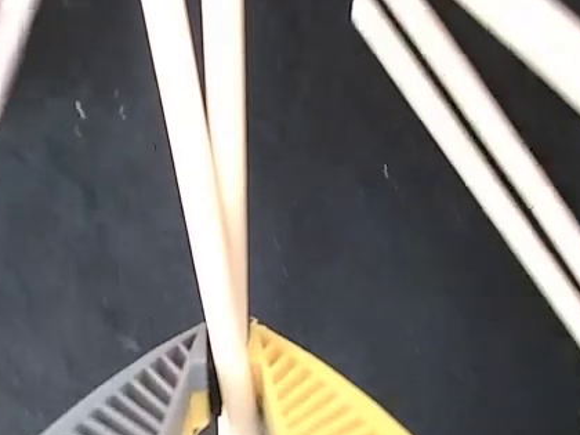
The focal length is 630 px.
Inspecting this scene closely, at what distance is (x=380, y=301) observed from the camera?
0.17m

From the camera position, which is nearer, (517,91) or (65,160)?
(517,91)

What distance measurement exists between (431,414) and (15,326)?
0.448ft

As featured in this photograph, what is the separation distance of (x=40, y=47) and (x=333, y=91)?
0.318 feet

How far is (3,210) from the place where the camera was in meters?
0.21

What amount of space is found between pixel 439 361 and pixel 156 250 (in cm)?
8.9

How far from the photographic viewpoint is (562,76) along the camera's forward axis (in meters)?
0.16

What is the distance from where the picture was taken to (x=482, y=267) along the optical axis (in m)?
0.17

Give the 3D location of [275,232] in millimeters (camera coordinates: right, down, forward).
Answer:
(-4, 4, 182)

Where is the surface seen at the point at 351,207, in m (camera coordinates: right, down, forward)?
(0.017, -0.003, 0.176)

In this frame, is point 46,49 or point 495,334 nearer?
point 495,334

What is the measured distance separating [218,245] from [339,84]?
0.249ft

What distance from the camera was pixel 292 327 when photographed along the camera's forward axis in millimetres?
181

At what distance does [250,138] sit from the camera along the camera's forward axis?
18.3 cm

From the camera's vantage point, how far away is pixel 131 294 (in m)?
0.19

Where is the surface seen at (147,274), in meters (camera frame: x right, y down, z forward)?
(-0.045, 0.018, 0.193)

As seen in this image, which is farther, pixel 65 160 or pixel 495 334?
pixel 65 160

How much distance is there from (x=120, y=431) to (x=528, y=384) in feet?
0.37

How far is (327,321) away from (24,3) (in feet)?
0.45

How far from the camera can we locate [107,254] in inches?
7.73

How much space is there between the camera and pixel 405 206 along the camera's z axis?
172mm
